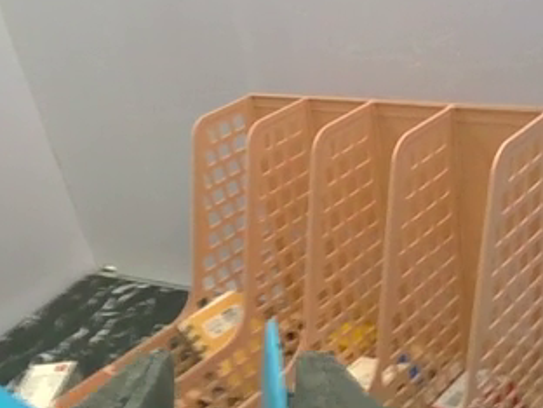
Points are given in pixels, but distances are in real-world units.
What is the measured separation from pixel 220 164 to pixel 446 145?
24.5cm

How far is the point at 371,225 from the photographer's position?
2.096ft

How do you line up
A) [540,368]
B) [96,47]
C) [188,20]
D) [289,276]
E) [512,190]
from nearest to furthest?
[512,190]
[540,368]
[289,276]
[188,20]
[96,47]

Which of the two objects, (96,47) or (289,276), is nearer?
(289,276)

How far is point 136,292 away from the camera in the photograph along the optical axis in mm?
969

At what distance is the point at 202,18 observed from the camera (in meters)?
0.792

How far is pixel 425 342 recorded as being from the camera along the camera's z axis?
59.0 cm

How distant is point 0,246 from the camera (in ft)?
3.172

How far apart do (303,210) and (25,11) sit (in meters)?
0.509

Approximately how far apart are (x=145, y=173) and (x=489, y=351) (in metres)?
0.575

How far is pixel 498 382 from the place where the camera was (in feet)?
1.708

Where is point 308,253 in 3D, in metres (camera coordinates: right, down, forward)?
(0.032, 0.043, 0.581)

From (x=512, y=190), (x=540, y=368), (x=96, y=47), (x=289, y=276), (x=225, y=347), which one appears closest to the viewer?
(x=512, y=190)

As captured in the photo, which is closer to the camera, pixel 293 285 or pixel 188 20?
pixel 293 285

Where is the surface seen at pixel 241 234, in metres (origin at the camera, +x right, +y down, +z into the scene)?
(-0.033, 0.034, 0.740)

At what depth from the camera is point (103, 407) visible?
0.102 m

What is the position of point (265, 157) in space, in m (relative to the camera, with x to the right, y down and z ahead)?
(-0.006, -0.041, 0.643)

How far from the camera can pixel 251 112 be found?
0.724 metres

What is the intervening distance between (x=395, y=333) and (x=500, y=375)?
8.7 cm

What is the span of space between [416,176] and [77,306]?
601mm

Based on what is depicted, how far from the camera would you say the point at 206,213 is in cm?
70.5

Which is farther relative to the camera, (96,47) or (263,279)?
(96,47)

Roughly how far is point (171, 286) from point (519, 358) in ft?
1.777
